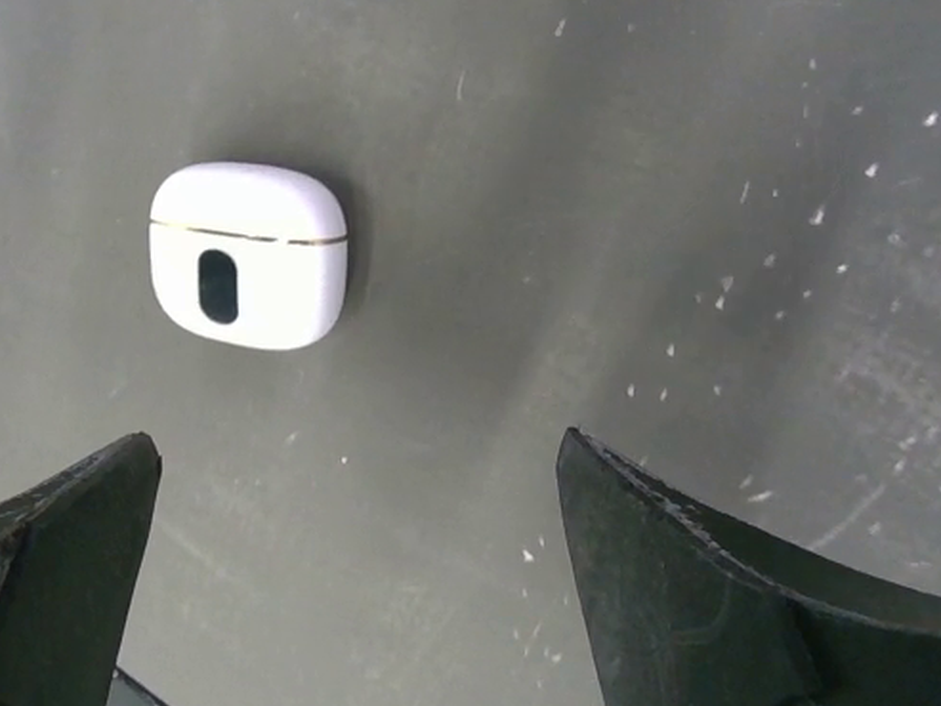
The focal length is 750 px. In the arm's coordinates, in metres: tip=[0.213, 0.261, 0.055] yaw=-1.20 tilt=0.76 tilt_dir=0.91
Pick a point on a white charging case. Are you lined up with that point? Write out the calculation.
White charging case: at (247, 235)
Where the gripper would land if lowered straight down: (439, 390)
Gap right in the picture ≈ -0.040 m
Gap up in the picture ≈ 0.039 m
Picture right, in the arm's axes = (cos(yaw), sin(yaw)) = (cos(-1.20), sin(-1.20)) = (0.362, -0.932)
Picture up, in the arm's axes = (-sin(yaw), cos(yaw)) = (0.932, 0.362)
Move = gap right * picture right + gap up * picture up = -0.040 * (0.362, -0.932) + 0.039 * (0.932, 0.362) = (0.022, 0.051) m
Goal = tip + move = (0.213, 0.261) + (0.022, 0.051) = (0.235, 0.312) m
Distance to move = sqrt(0.022^2 + 0.051^2) = 0.056 m
Lined up (within 0.02 m)? 0.056 >= 0.02, so no
